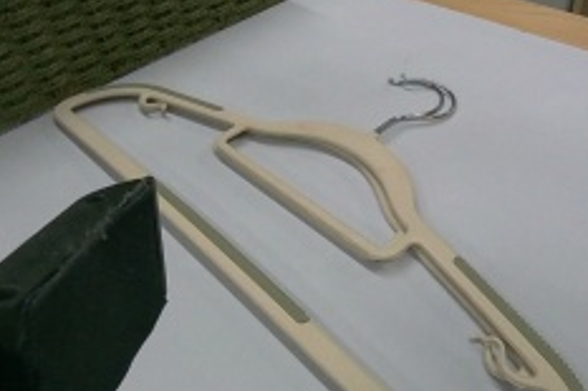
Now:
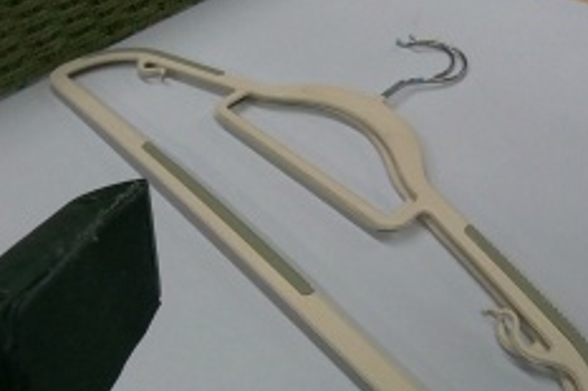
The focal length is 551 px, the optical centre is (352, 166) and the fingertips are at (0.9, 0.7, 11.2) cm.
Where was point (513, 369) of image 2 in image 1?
out of view
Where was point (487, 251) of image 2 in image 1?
[475, 282]
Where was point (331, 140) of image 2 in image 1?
[326, 174]
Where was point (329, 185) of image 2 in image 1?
[324, 217]
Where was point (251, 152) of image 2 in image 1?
[248, 185]
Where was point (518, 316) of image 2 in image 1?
[504, 343]
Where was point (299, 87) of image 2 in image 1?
[295, 122]
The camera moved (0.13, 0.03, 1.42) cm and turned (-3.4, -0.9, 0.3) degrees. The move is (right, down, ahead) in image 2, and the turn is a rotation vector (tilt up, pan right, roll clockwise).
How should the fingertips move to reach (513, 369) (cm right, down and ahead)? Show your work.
In image 1: out of view, so can't triangulate
Estimated depth ≈ 21.5 cm
Right of the camera = (x − centre x) × depth / focal length = (513 − 352) × 21.5 / 551 = 6.3 cm
Down from the camera = (y − centre y) × depth / focal length = (369 − 166) × 21.5 / 551 = 7.9 cm
Offset = (right, down, depth) − fingertips = (6.3, 7.9, 21.5) − (0.9, 0.7, 11.2) = (5.4, 7.2, 10.3) cm
Between the fingers? no
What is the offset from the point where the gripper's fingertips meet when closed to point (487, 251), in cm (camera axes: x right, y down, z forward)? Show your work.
In image 1: (475, 282)
Lens distortion: small
Corrected for the turn = (475, 282) rotated by (3.4, 0.9, -0.3) degrees = (483, 248)
Shift in x = 483 − 487 = -4 px, too small to triangulate
Estimated depth ≈ 25.6 cm
Right of the camera = (x − centre x) × depth / focal length = (487 − 352) × 25.6 / 551 = 6.3 cm
Down from the camera = (y − centre y) × depth / focal length = (251 − 166) × 25.6 / 551 = 3.9 cm
Offset = (right, down, depth) − fingertips = (6.3, 3.9, 25.6) − (0.9, 0.7, 11.2) = (5.4, 3.2, 14.4) cm
Between the fingers? no
